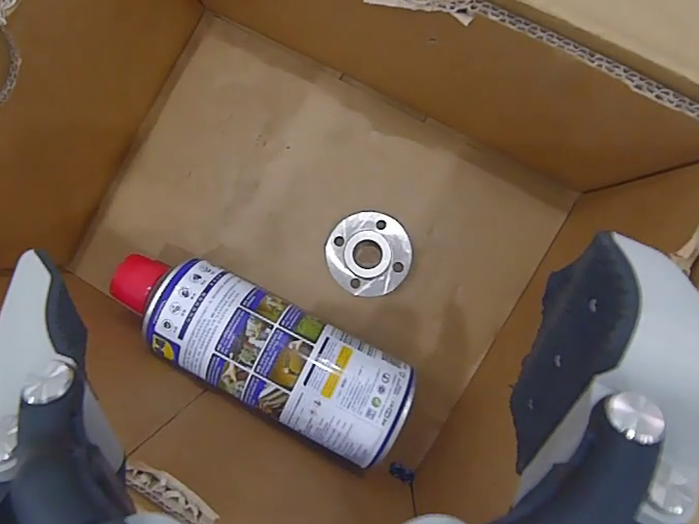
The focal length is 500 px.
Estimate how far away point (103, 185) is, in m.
0.35
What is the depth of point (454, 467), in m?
0.27
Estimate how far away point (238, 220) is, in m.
0.34
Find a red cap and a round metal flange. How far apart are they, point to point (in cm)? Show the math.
Red cap: pixel (138, 283), depth ≈ 30.3 cm
Round metal flange: pixel (370, 256), depth ≈ 33.1 cm
Difference across the image ≈ 14.6 cm
Depth difference = 33.1 − 30.3 = 2.8 cm
Total distance = √(difference across the image² + depth difference²) = √(14.6² + 2.8²) = 14.9 cm
